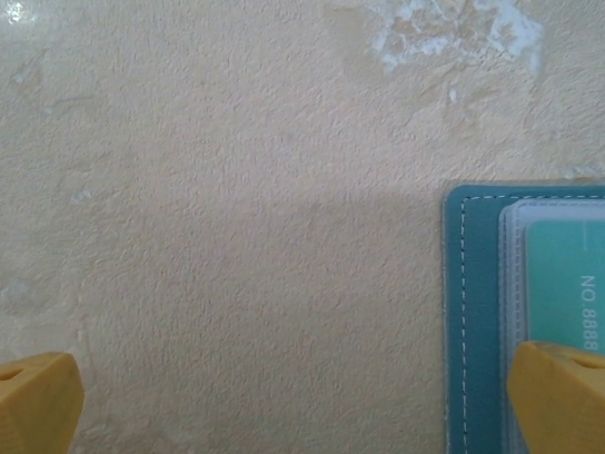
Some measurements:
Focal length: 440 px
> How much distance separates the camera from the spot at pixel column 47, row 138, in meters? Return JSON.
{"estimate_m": 0.107}
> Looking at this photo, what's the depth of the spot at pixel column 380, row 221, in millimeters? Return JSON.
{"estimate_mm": 106}
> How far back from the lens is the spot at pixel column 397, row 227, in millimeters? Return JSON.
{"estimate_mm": 106}
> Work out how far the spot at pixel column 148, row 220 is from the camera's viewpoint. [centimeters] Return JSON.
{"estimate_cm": 10.6}
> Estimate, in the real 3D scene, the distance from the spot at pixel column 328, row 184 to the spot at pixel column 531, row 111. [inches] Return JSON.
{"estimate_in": 2.1}
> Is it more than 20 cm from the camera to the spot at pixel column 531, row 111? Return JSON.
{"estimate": false}
